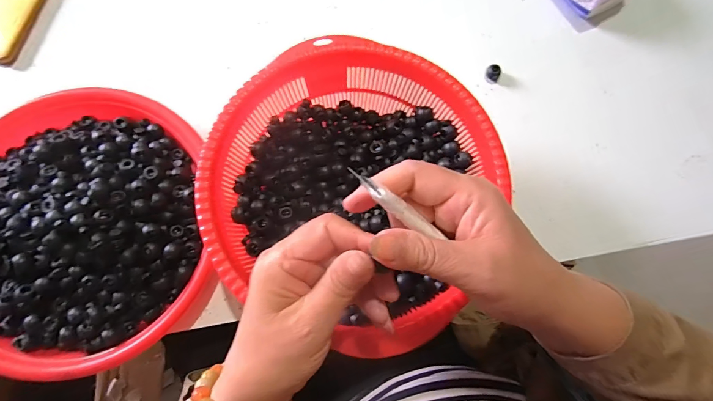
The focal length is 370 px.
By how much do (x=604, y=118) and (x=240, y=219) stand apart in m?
0.382

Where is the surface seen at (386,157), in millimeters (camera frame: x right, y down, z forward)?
(27, -39, 330)

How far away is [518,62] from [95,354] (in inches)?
19.71

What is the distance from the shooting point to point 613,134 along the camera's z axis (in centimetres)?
38.7

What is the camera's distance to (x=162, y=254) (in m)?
0.320

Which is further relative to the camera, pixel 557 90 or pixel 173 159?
pixel 557 90

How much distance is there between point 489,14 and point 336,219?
34.7 cm

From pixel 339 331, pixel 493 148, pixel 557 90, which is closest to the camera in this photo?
pixel 339 331

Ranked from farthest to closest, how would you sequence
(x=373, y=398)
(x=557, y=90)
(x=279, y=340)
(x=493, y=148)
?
(x=557, y=90), (x=373, y=398), (x=493, y=148), (x=279, y=340)

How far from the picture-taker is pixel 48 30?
0.392 m

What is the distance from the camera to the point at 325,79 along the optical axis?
0.324 m

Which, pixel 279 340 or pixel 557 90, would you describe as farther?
pixel 557 90

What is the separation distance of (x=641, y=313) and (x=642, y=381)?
3.8 centimetres

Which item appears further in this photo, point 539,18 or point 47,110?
point 539,18

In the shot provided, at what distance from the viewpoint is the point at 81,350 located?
31.2 cm

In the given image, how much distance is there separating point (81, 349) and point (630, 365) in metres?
0.406

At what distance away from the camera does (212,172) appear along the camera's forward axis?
280mm

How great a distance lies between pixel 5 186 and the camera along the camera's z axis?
31.9cm

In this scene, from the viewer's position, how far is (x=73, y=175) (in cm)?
32.9

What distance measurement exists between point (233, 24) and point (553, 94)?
0.359 meters

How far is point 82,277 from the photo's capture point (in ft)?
1.006

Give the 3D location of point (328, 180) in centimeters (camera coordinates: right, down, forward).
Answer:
(-2.6, -1.9, 33.6)

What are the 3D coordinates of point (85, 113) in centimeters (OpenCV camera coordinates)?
(-26.7, -8.6, 36.1)
